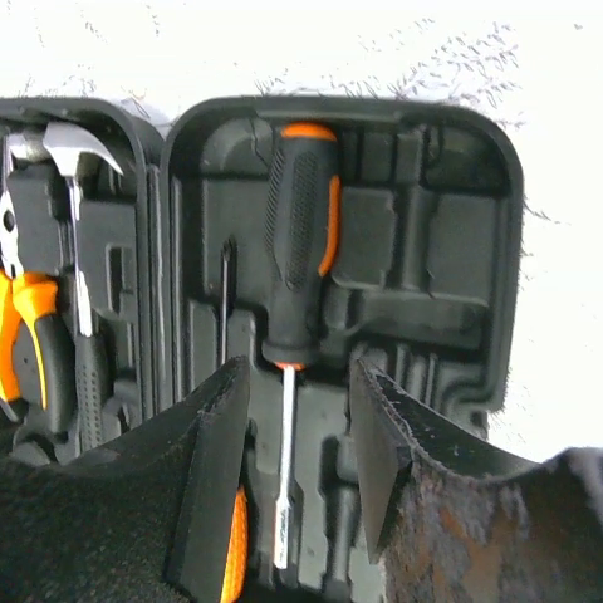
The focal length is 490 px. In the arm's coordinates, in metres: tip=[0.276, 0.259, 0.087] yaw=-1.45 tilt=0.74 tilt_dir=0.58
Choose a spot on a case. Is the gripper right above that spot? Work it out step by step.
Case: at (420, 289)
Where the gripper would land: (359, 318)
Gap right in the image ≈ 0.026 m
Gap up in the image ≈ 0.016 m
Image right, in the arm's axes = (cos(yaw), sin(yaw)) = (cos(-1.45), sin(-1.45)) = (0.121, -0.993)
Image up, in the arm's axes = (-sin(yaw), cos(yaw)) = (0.993, 0.121)
Move = gap right × image right + gap up × image up = 0.026 × (0.121, -0.993) + 0.016 × (0.993, 0.121) = (0.019, -0.024) m
New position = tip + move = (0.276, 0.259) + (0.019, -0.024) = (0.295, 0.235) m
Length of the move = √(0.019² + (-0.024)²) = 0.031 m
Lined up (within 0.02 m)? 0.031 ≥ 0.02, so no
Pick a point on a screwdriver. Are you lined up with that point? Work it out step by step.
Screwdriver: at (303, 210)
Where the gripper would land: (359, 318)
Gap right in the image ≈ -0.018 m
Gap up in the image ≈ 0.045 m
Image right, in the arm's axes = (cos(yaw), sin(yaw)) = (cos(-1.45), sin(-1.45)) = (0.121, -0.993)
Image up, in the arm's axes = (-sin(yaw), cos(yaw)) = (0.993, 0.121)
Move = gap right × image right + gap up × image up = -0.018 × (0.121, -0.993) + 0.045 × (0.993, 0.121) = (0.043, 0.023) m
New position = tip + move = (0.276, 0.259) + (0.043, 0.023) = (0.319, 0.282) m
Length of the move = √(0.043² + 0.023²) = 0.049 m
Lined up (within 0.02 m)? 0.049 ≥ 0.02, so no
